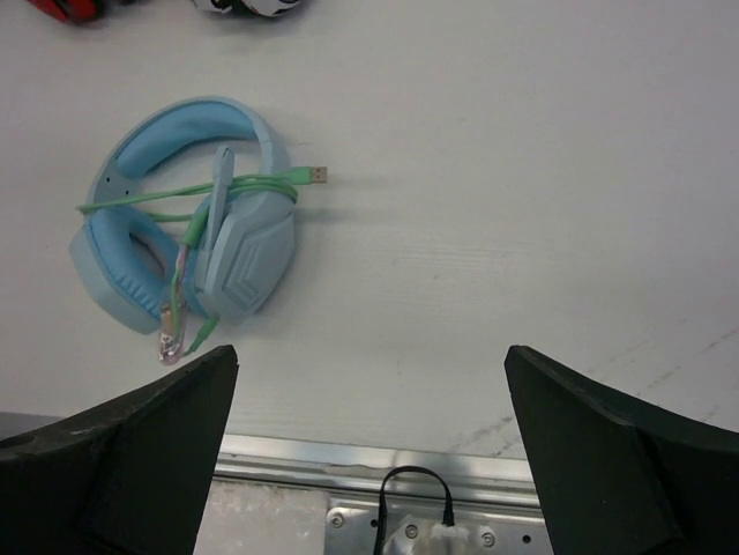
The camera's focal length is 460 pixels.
How far should the end effector advance along its axis to be level with the padded ear cup seen at (119, 230)?
(A) 0.18 m (B) 0.08 m (C) 0.12 m (D) 0.27 m
-> (A) 0.18 m
Is the separation between the headphones seen at (232, 254) and the tool tip below 0.4 m?
(A) No (B) Yes
-> (B) Yes
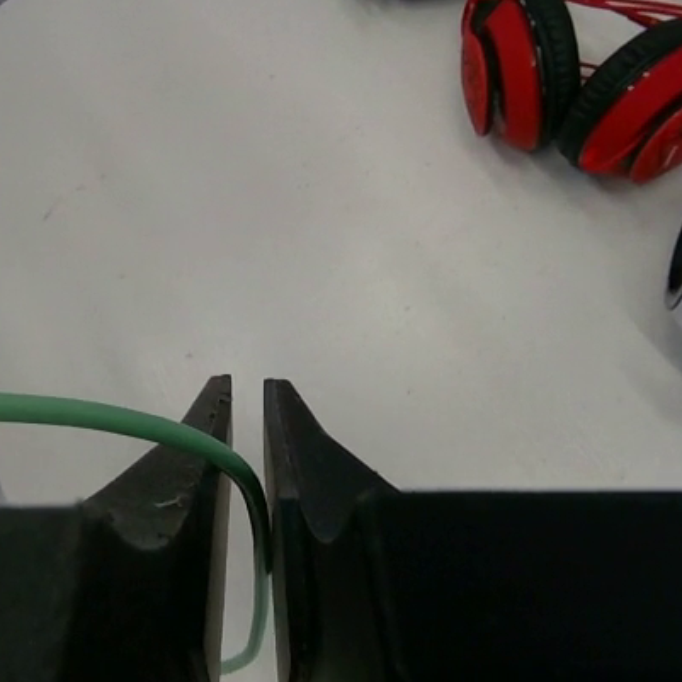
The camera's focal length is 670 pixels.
How far should the end effector advance along its axis to be level with the padded ear cup seen at (546, 11)?
(A) 0.13 m (B) 0.26 m
-> (B) 0.26 m
Is the separation between the headphones seen at (648, 107) and the tool tip below 0.13 m?
(A) No (B) Yes
-> (A) No
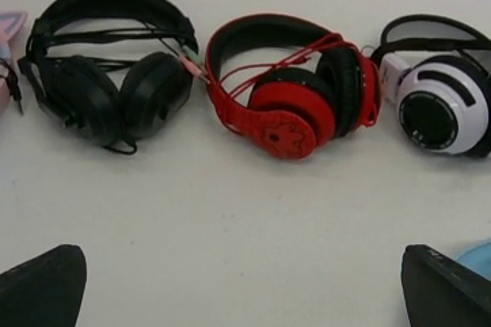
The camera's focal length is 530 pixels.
How far should the end effector advance along its axis to be level with the headphones seen at (471, 101)?
(A) 0.30 m (B) 0.14 m (C) 0.07 m (D) 0.03 m
-> (A) 0.30 m
Is the separation between the padded ear cup seen at (158, 84) and the tool tip below 0.3 m?
(A) Yes (B) No
-> (B) No
